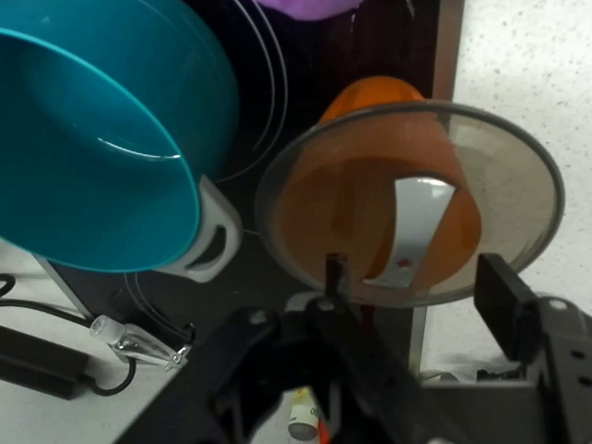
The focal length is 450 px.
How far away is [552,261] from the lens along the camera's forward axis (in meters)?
0.287

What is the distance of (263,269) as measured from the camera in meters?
0.335

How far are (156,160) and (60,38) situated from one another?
4.85 inches

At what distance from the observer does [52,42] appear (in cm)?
13.6

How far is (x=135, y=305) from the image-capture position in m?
0.399

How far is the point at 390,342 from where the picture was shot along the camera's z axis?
383 mm

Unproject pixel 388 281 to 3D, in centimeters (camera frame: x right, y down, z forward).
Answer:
(3.6, 2.3, 17.5)

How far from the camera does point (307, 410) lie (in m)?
0.430

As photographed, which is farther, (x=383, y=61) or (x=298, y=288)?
(x=298, y=288)

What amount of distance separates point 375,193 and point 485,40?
0.338ft

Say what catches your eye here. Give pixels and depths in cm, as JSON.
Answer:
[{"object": "open teal pot", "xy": [71, 148], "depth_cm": 25.0}, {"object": "lid", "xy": [413, 216], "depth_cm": 14.8}]

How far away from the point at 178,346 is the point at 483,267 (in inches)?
13.40

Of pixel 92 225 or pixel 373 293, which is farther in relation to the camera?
pixel 92 225

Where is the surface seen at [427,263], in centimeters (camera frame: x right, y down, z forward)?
(4.8, 1.5, 16.2)

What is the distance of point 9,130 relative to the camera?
8.75 inches

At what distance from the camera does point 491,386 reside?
93 mm

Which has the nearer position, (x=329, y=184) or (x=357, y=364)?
(x=357, y=364)

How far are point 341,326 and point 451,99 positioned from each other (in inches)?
5.90
